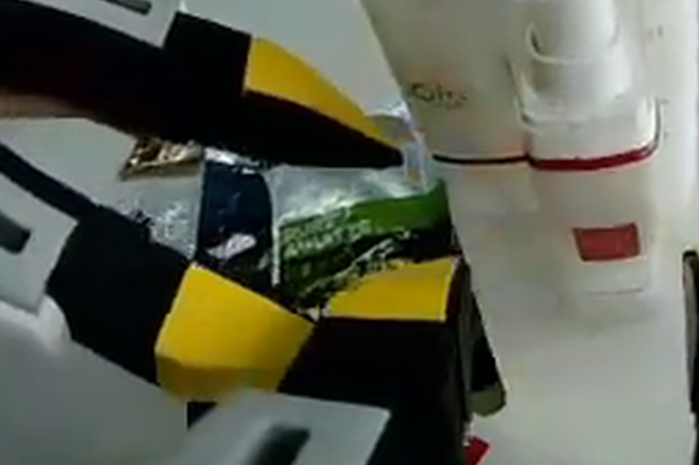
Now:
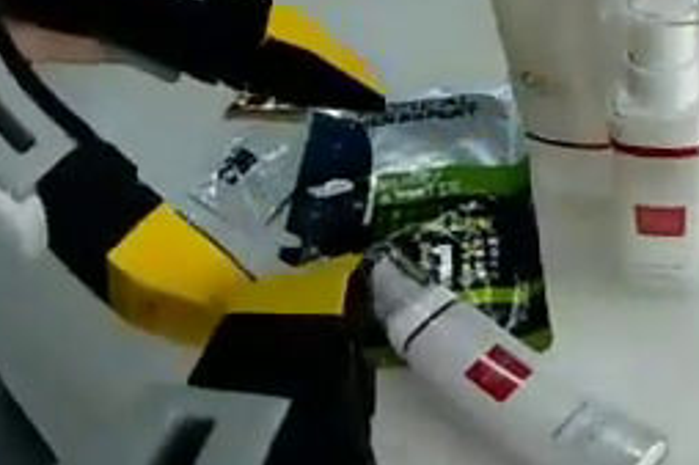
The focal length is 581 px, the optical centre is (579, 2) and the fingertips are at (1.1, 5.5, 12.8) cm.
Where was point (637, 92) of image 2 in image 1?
[546, 88]
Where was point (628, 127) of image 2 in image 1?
[541, 136]
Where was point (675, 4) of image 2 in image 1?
out of view
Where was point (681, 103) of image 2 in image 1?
[607, 95]
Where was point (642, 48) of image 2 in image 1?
[548, 29]
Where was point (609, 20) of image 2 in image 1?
out of view
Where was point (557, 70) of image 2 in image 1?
[453, 77]
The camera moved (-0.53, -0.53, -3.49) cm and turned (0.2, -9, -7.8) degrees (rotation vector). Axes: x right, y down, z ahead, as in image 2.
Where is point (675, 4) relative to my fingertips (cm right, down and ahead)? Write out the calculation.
Match in image 1: out of view, so can't triangulate
Estimated depth ≈ 13.5 cm
Right of the camera = (x − centre x) × depth / focal length = (675 − 579) × 13.5 / 581 = 2.2 cm
Down from the camera = (y − centre y) × depth / focal length = (4 − 2) × 13.5 / 581 = 0.0 cm
Offset = (right, down, depth) − fingertips = (2.2, 0.0, 13.5) − (1.1, 5.5, 12.8) = (1.1, -5.5, 0.7) cm
Is that point where the fingertips would close? no
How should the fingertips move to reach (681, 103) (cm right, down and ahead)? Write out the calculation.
Match in image 1: (607, 95)
Lens distortion: small
Without the rotation = (607, 95) rotated by (-0.2, 9, 7.8) degrees = (686, 108)
Parallax in x = 686 − 681 = 5 px, too small to triangulate
Estimated depth ≈ 14.2 cm
Right of the camera = (x − centre x) × depth / focal length = (681 − 579) × 14.2 / 581 = 2.5 cm
Down from the camera = (y − centre y) × depth / focal length = (103 − 2) × 14.2 / 581 = 2.5 cm
Offset = (right, down, depth) − fingertips = (2.5, 2.5, 14.2) − (1.1, 5.5, 12.8) = (1.4, -3.0, 1.4) cm
Is that point where the fingertips would close? no
